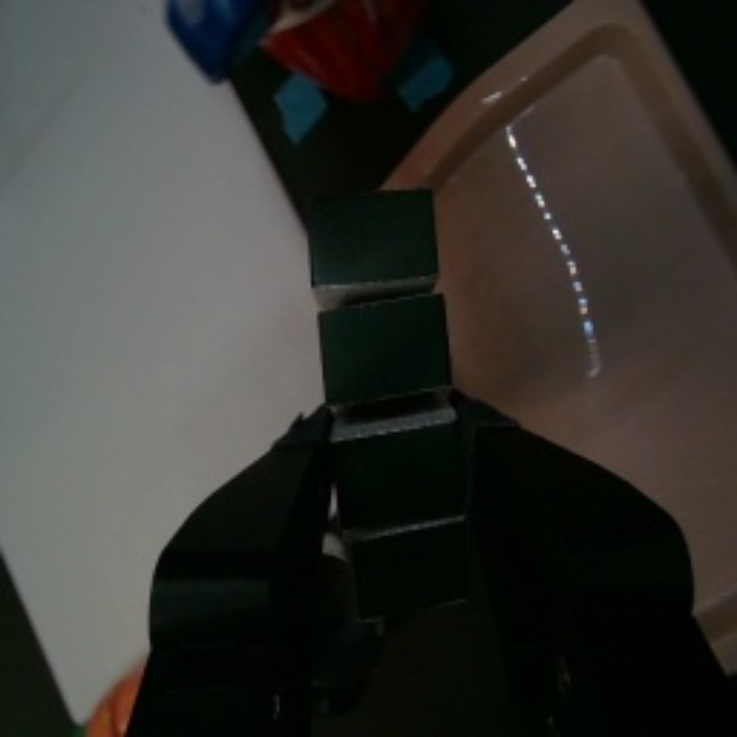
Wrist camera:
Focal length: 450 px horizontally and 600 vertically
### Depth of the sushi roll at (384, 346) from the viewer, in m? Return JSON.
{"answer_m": 0.119}

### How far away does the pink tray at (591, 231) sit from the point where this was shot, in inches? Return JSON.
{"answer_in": 8.2}

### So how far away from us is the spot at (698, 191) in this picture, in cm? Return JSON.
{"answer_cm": 19.4}

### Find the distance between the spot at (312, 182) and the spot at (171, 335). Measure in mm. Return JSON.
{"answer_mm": 109}

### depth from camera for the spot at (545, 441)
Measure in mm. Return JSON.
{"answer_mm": 104}

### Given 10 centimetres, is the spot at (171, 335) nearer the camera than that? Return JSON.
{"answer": false}

